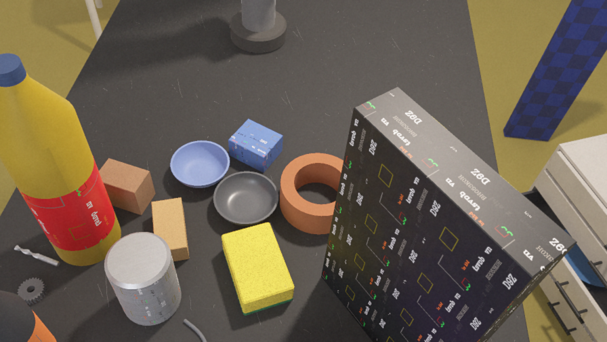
Prompt: Please give distance of the box at (255, 145) from point (402, 129).
(a) 39 centimetres
(b) 85 centimetres
Response: (a) 39 centimetres

Prompt: How far into the scene is the box at (255, 145), counting from the camera?
(a) 38 centimetres
(b) 81 centimetres
Response: (b) 81 centimetres

Prompt: What depth does the camera see the bowl at (200, 163) at?
(a) 82 centimetres
(b) 312 centimetres
(c) 608 centimetres
(d) 160 centimetres
Response: (a) 82 centimetres

Prompt: Point (523, 205) or the gear at (30, 286), which one's closer?
(a) point (523, 205)
(b) the gear at (30, 286)
Response: (a) point (523, 205)

Prompt: Which of point (583, 306) and point (391, 288) is the camera farther from?
(a) point (391, 288)
(b) point (583, 306)
Response: (b) point (583, 306)

Prompt: Let me know whether point (402, 129) is farther from the camera than 20 centimetres.
(a) No
(b) Yes
Response: (b) Yes

Prompt: which is nearer, point (357, 278) or point (256, 194)
(a) point (256, 194)
(b) point (357, 278)
Response: (b) point (357, 278)

